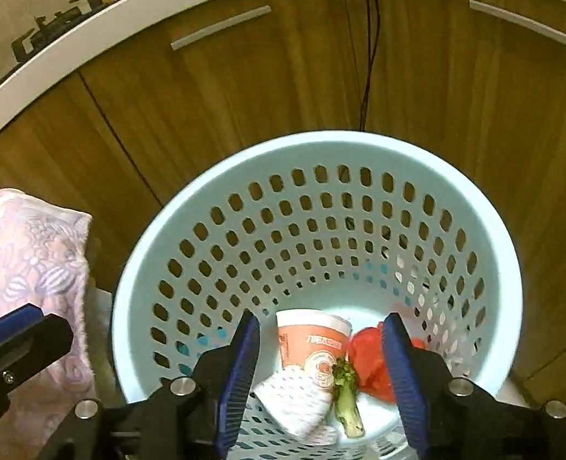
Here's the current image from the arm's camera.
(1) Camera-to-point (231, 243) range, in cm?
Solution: 32.6
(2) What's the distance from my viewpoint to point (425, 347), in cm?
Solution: 32.7
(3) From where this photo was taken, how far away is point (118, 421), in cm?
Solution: 6.9
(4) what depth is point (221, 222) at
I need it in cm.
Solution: 30.6
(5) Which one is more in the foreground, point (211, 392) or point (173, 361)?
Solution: point (211, 392)
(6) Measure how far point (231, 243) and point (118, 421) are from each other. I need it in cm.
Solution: 26.0
